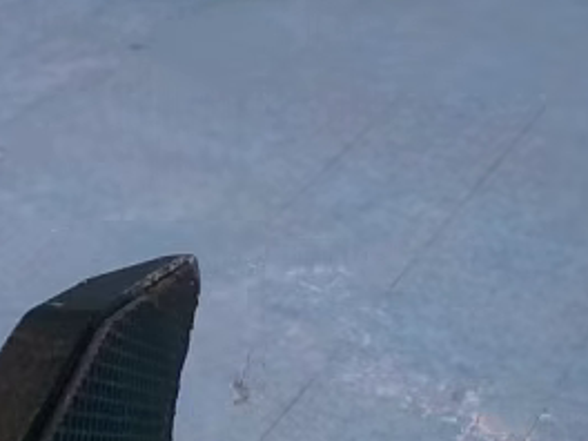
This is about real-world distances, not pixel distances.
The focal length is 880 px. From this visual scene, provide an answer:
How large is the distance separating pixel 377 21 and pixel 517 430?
0.503 ft

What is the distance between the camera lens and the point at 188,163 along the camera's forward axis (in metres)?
0.223

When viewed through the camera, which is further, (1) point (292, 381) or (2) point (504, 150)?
(2) point (504, 150)

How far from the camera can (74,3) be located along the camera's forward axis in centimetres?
31.0

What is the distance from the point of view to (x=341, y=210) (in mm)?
197

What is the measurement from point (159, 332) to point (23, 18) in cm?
24.1

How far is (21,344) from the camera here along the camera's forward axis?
0.079 meters

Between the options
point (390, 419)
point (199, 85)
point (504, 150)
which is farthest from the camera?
point (199, 85)

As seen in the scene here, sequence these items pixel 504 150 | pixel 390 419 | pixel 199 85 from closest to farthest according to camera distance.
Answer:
pixel 390 419
pixel 504 150
pixel 199 85

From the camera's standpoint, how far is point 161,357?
0.094 metres

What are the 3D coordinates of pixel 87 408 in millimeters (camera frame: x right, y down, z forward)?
(-17, 16, 76)

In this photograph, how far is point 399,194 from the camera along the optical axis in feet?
0.647

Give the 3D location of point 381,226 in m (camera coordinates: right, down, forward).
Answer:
(0.019, 0.001, 0.190)

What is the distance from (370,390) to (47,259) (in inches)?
3.32

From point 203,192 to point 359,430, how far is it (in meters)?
0.081

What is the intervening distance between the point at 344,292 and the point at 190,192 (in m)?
0.054

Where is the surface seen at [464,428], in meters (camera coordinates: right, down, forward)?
(0.029, 0.035, 0.147)

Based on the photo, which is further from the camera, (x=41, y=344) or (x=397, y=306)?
(x=397, y=306)

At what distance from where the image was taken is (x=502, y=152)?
0.662 ft

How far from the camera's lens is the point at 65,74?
272 mm

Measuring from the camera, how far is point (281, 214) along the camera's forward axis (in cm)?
20.0

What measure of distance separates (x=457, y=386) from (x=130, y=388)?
83 mm
